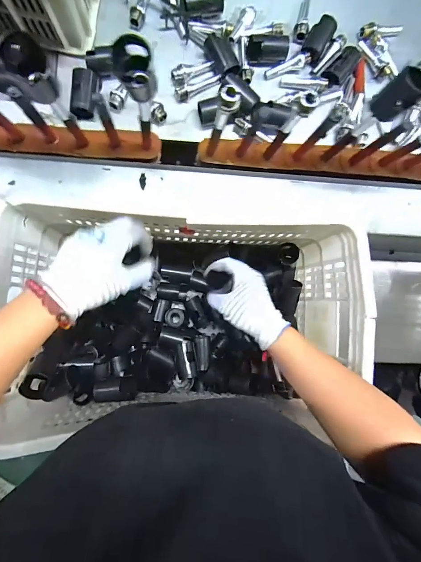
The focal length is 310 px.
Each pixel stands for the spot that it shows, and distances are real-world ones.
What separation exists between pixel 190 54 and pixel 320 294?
49.7 cm

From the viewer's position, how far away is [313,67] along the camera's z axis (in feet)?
1.827

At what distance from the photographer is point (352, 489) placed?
0.233m

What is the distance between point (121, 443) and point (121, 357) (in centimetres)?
36.9

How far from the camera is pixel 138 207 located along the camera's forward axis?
55.0 centimetres

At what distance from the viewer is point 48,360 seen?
53.4cm

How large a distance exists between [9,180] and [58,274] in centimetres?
28.5

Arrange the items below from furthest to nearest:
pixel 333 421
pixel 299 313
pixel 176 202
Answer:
1. pixel 299 313
2. pixel 176 202
3. pixel 333 421

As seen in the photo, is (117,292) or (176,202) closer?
(117,292)

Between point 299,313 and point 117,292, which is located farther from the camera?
point 299,313

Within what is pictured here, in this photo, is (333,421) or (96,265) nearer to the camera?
(96,265)

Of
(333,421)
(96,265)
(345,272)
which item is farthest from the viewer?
(345,272)

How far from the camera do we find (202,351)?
0.641 meters

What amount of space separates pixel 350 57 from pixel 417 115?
0.524 feet

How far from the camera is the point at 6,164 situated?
20.57 inches

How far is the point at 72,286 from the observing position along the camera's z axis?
1.167ft

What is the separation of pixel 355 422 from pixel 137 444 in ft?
0.852

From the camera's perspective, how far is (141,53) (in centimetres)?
32.1

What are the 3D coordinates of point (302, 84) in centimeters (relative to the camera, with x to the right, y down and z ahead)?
(16.6, -35.4, 56.0)

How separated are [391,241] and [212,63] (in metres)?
0.553

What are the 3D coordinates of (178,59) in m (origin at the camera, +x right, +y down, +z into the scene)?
(-0.058, -0.399, 0.553)

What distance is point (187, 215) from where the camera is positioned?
22.81 inches

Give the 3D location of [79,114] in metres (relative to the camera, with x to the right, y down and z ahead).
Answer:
(-0.220, -0.278, 0.511)
